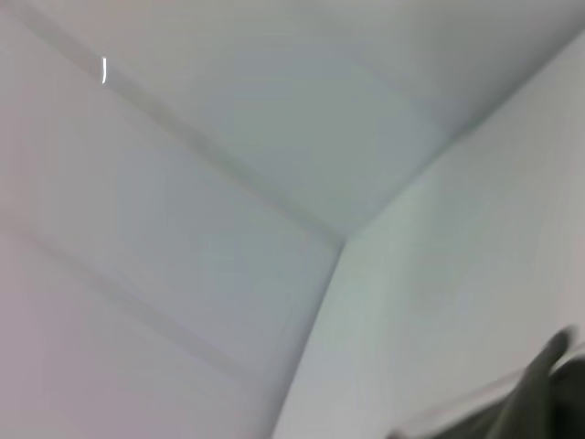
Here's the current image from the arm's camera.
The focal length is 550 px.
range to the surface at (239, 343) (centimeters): 110
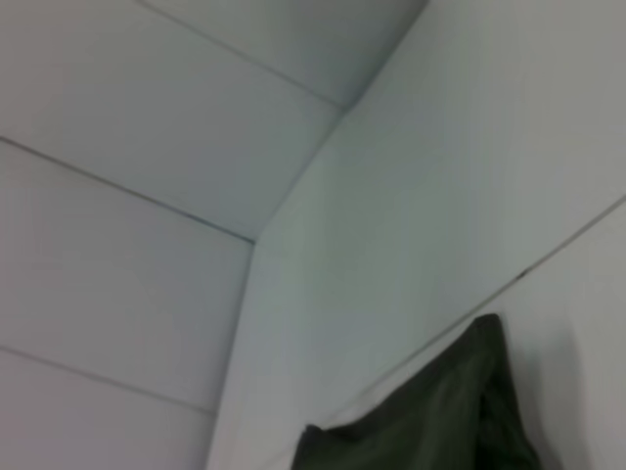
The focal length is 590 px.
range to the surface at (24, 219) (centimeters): 104
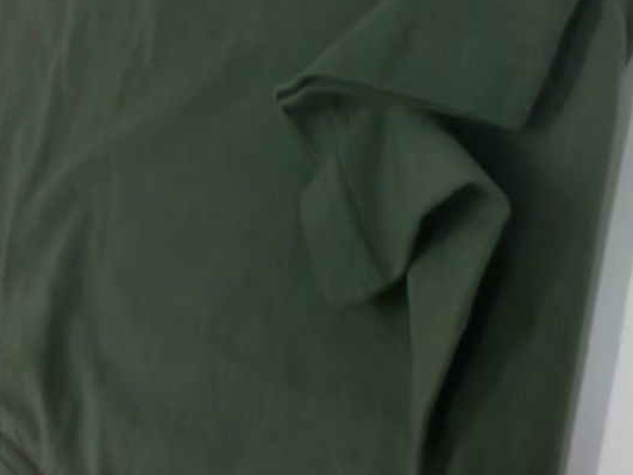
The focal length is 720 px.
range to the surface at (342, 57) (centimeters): 23
